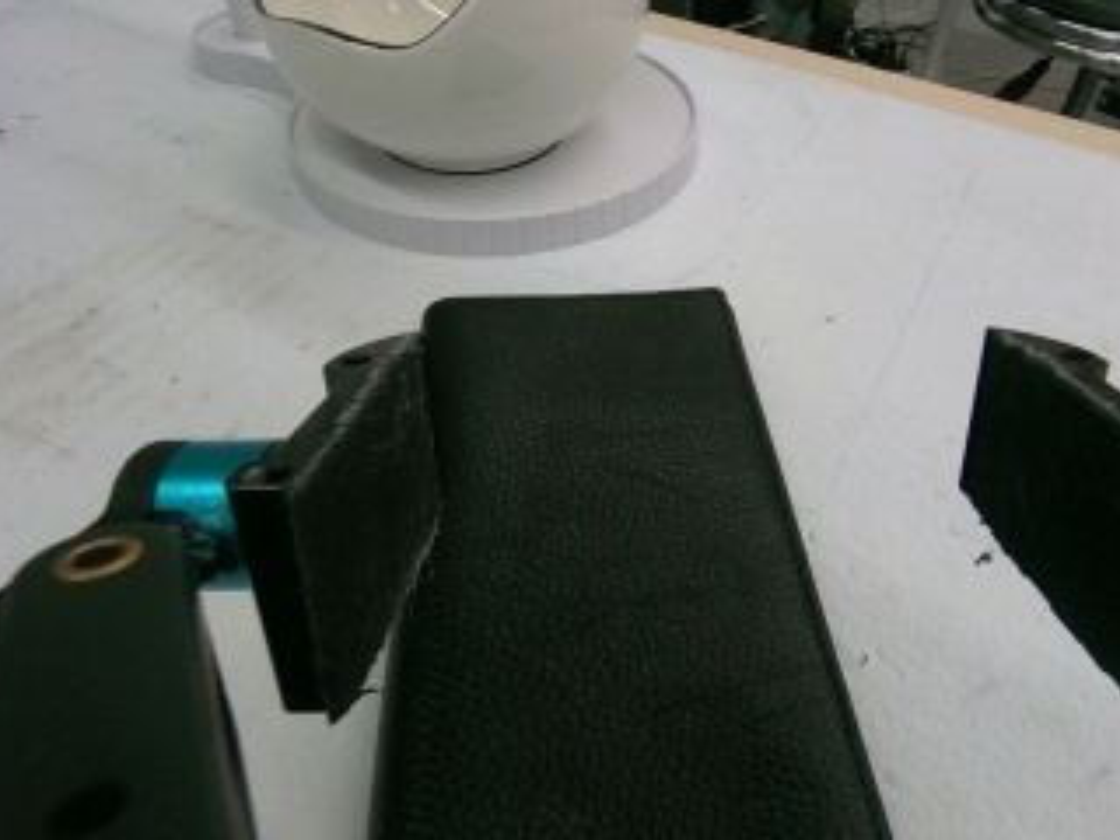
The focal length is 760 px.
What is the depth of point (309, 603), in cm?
7.4
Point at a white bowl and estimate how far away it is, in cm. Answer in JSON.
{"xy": [460, 82], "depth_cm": 23.0}
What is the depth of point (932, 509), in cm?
20.2
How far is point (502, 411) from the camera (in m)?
0.198
